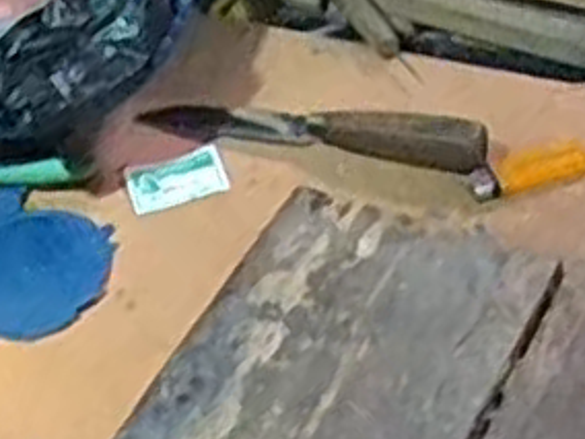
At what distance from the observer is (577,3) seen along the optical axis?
0.936 m

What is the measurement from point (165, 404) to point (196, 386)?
0.065 feet

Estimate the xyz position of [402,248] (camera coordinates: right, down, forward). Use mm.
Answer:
(64, 16, 751)

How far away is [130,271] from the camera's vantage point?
32.03 inches

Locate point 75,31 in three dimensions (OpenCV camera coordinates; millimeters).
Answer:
(-141, -122, 828)

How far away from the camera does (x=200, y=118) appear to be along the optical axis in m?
0.909

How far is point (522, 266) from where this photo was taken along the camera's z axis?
2.390 ft

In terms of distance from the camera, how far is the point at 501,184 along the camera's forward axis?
2.706 ft

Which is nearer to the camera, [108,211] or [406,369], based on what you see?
[406,369]

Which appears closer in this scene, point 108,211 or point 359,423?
point 359,423

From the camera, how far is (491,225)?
0.799m

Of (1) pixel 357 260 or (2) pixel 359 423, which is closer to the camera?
(2) pixel 359 423

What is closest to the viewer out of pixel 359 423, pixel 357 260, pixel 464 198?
pixel 359 423

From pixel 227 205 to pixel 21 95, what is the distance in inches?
6.00

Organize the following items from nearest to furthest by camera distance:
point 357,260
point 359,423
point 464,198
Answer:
1. point 359,423
2. point 357,260
3. point 464,198

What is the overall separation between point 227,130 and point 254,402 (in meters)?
0.261

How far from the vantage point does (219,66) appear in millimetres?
940

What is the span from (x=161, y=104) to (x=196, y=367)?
26.9 cm

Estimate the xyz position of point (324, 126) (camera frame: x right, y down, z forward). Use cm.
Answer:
(2.2, -6.3, 87.3)

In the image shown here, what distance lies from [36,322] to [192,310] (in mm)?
99

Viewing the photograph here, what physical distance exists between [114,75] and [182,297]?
0.153m

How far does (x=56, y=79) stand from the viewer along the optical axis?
2.692 ft

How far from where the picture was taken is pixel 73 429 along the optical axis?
726mm
